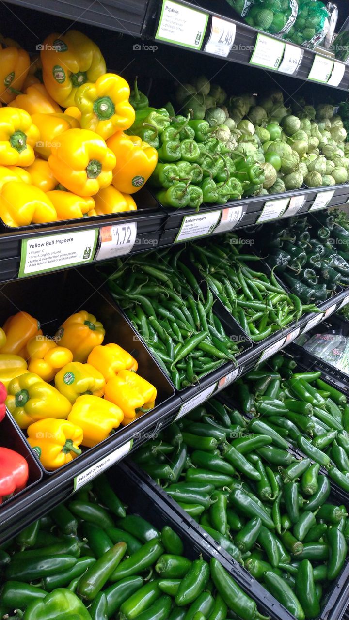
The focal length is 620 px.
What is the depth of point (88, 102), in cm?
72.2
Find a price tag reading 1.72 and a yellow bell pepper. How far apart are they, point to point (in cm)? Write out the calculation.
Price tag reading 1.72: pixel (117, 240), depth: about 68.4 cm
Yellow bell pepper: pixel (70, 64), depth: about 74.7 cm
Difference across the image: about 22.8 cm
Depth difference = 74.7 - 68.4 = 6.3 cm
Total distance = sqrt(difference across the image^2 + depth difference^2) = sqrt(22.8^2 + 6.3^2) = 23.7 cm
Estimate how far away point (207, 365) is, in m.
0.984
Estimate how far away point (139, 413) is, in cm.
84.9
